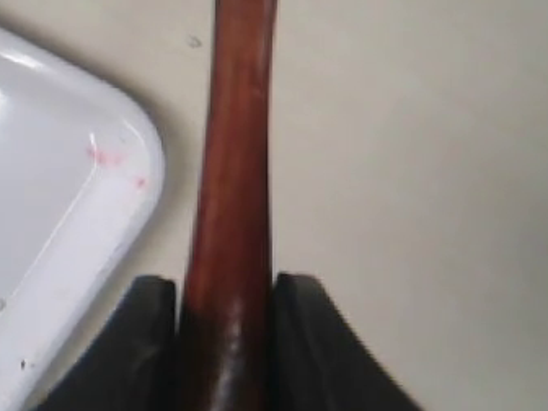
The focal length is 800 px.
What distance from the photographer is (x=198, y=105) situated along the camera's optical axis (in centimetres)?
23.5

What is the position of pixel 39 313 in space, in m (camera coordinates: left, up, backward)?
(0.072, -0.033, -0.250)

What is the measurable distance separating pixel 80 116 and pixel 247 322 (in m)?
0.14

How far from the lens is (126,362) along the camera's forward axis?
90mm

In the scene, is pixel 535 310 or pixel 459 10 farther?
pixel 535 310

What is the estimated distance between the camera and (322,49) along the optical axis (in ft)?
0.78

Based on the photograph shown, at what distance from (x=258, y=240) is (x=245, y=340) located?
0.01 m

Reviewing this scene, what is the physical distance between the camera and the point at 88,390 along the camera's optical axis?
0.09m

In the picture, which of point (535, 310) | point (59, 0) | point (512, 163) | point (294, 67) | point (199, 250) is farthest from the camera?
point (535, 310)

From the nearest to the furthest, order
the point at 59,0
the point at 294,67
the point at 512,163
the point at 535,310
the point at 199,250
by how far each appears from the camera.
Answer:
the point at 199,250 < the point at 59,0 < the point at 294,67 < the point at 512,163 < the point at 535,310

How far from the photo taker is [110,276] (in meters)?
0.25

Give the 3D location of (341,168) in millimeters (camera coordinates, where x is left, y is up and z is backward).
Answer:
(-22, 12, -260)

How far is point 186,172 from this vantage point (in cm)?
24.5

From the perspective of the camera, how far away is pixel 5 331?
0.25 metres

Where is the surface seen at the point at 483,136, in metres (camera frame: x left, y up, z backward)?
(-0.069, 0.023, -0.267)

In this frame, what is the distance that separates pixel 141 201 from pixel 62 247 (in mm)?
30

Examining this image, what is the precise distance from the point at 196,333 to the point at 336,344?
0.02 meters

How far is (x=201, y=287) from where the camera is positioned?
10.5 cm

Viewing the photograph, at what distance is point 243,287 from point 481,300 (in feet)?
0.71

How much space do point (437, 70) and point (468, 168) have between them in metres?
0.04

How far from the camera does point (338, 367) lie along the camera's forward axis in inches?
3.62

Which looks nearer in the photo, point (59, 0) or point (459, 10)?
point (59, 0)
